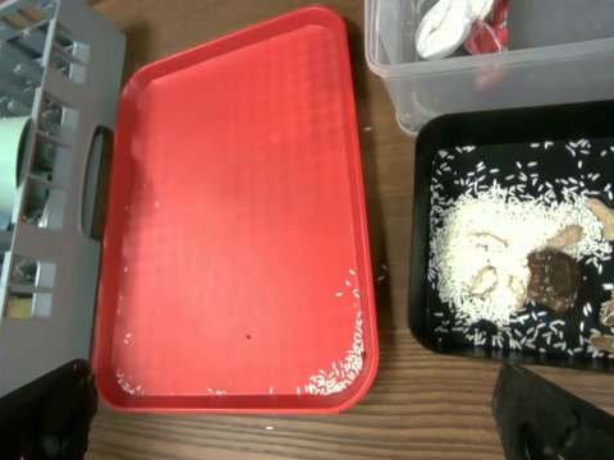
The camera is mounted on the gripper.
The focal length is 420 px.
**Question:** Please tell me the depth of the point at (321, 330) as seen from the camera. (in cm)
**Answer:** Somewhere near 36.1 cm.

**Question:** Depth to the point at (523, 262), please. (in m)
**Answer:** That's 0.319 m.

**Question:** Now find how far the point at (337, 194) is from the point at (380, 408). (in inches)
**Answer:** Close to 7.4 in.

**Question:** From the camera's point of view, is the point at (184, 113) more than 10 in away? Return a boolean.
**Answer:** True

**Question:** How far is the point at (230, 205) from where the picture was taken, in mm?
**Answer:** Roughly 430 mm from the viewpoint.

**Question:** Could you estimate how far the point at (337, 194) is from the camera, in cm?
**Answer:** The point at (337, 194) sits about 39.1 cm away.

